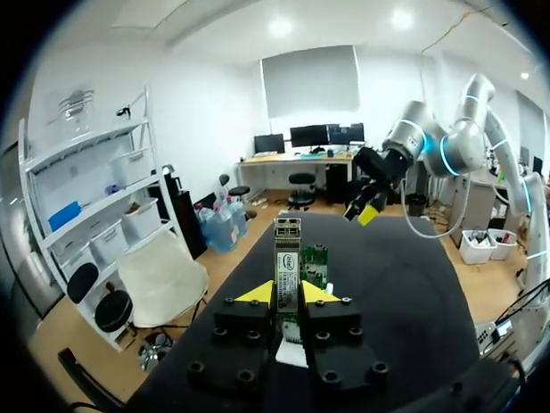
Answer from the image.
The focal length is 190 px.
### how far away is the point at 151,195 from the camera in this shot
No need to be exact. Answer in a sentence.
In camera coordinates, the point at 151,195 has a depth of 1.6m.

### What depth does the camera see the point at 259,294 at? No need to be exact. Answer in a sentence.
Relative to the camera, the point at 259,294 sits at a depth of 0.1m.

### What's the distance from my viewpoint to the point at 429,309? No need to be exact. Answer in a sentence.
The scene depth at the point at 429,309 is 0.3m.

### Range to the point at 382,127? No need to be exact. Answer in a sentence.
From where the picture was taken, the point at 382,127 is about 2.3m away.

### distance from camera to the point at 316,119? No need to be exact. Answer in a sentence.
The range from the camera to the point at 316,119 is 2.8m.

### Could you estimate how far the point at 211,291 is from the camera? No need to be exact. Answer in a sentence.
The camera sees the point at 211,291 at a depth of 1.5m.

### What distance separates the point at 416,177 from the camera? No need to be exact. Answer in a sentence.
The point at 416,177 is at a depth of 2.2m.

